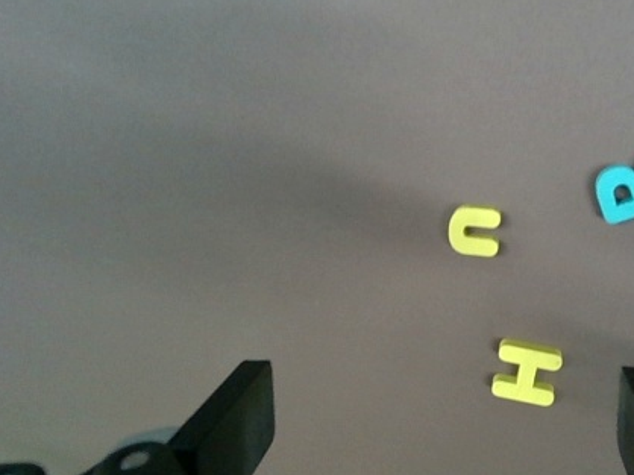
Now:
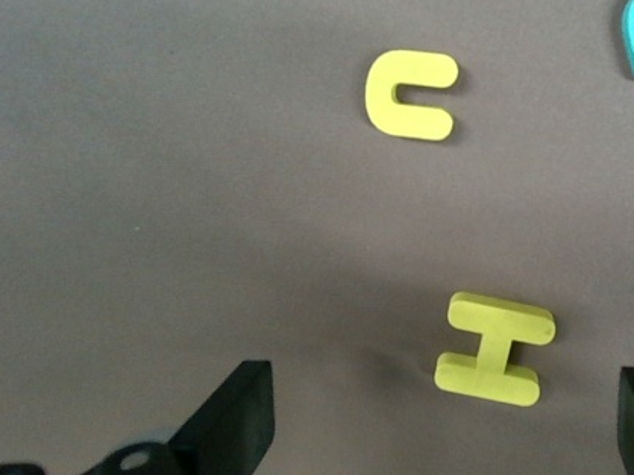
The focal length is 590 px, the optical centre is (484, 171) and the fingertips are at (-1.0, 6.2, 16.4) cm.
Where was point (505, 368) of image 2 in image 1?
[533, 384]
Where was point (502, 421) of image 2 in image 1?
[531, 415]
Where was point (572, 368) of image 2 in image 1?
[573, 383]
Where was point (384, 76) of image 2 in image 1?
[458, 222]
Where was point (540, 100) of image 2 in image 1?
[548, 233]
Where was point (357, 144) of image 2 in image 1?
[442, 260]
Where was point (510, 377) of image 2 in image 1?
[536, 388]
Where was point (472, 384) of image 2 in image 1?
[514, 393]
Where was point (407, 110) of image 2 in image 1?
[472, 240]
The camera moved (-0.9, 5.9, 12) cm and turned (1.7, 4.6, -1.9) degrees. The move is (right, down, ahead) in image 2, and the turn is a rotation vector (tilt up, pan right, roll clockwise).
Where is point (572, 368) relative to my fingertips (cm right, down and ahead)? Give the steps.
Match in image 1: (573, 383)
Lens distortion: small
With the camera's turn undone = (573, 383) rotated by (-1.7, -4.6, 1.9) degrees = (518, 403)
Parallax in x = 518 - 572 = -54 px
Pixels from centre = 518 - 484 = 34 px
Depth = (focal length × move right - pixels from centre × move ahead) / parallax = (590 × (-0.9) - 34 × 12) / (-54) = (-531 - 408) / (-54) = -939 / (-54) = 17.4 cm
Right of the camera = (x - centre x) × depth / focal length = (572 - 484) × 17.4 / 590 = 2.6 cm
Down from the camera = (y - centre y) × depth / focal length = (368 - 171) × 17.4 / 590 = 5.8 cm
Offset = (right, down, depth) - fingertips = (2.6, 5.8, 17.4) - (-1.0, 6.2, 16.4) = (3.6, -0.4, 1.0) cm
Between the fingers? maybe
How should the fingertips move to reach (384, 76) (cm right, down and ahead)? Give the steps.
Match in image 1: (458, 222)
Lens distortion: small
With the camera's turn undone = (458, 222) rotated by (-1.7, -4.6, 1.9) degrees = (408, 238)
Parallax in y = 238 - 76 = 162 px
Pixels from centre = 238 - 171 = 67 px
Depth = (focal length × move down - pixels from centre × move ahead) / parallax = (590 × 5.9 - 67 × 12) / 162 = (3481 - 804) / 162 = 2677 / 162 = 16.5 cm
Right of the camera = (x - centre x) × depth / focal length = (384 - 484) × 16.5 / 590 = -2.8 cm
Down from the camera = (y - centre y) × depth / focal length = (76 - 171) × 16.5 / 590 = -2.7 cm
Offset = (right, down, depth) - fingertips = (-2.8, -2.7, 16.5) - (-1.0, 6.2, 16.4) = (-1.8, -8.9, 0.1) cm
Between the fingers? no
